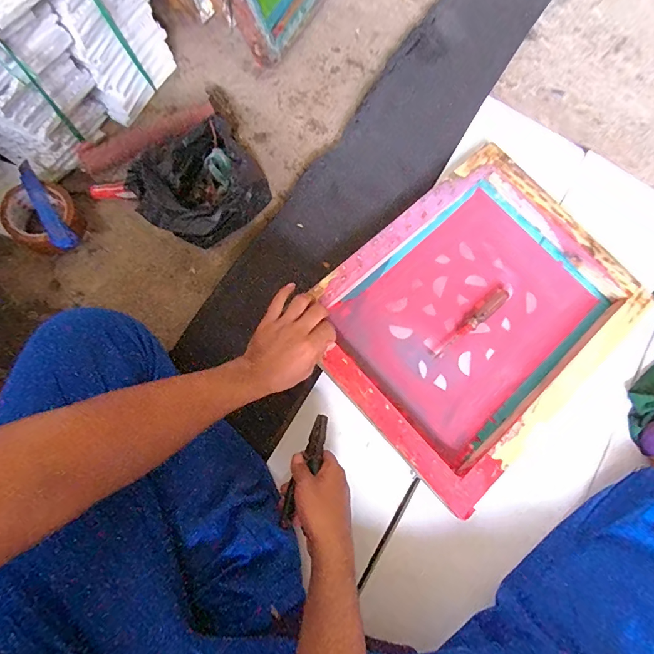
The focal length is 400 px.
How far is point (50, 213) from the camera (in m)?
0.62
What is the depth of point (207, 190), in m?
0.57
